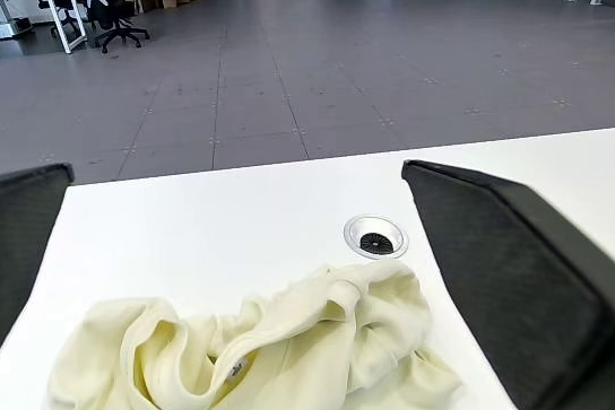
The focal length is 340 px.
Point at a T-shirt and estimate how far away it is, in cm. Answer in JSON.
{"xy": [263, 355], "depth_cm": 26.6}
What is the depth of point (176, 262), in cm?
36.3
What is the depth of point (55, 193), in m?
0.090
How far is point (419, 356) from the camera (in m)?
0.258
